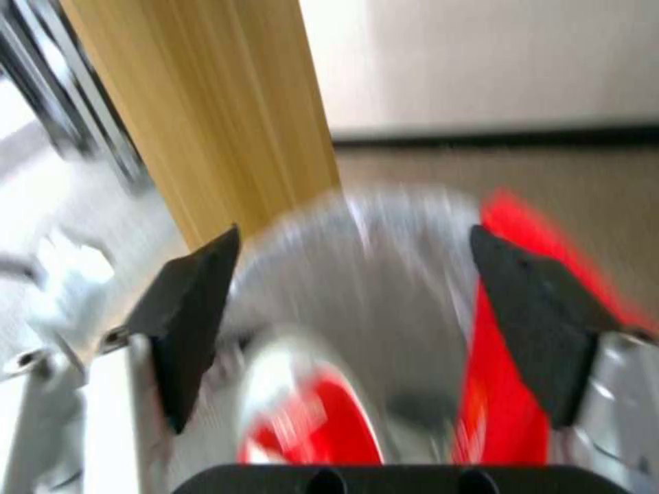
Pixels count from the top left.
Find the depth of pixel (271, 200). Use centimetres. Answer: 59.4 centimetres
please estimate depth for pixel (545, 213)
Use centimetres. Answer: 73.9 centimetres
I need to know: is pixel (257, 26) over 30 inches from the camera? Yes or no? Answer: no
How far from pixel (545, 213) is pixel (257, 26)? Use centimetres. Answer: 66.2 centimetres
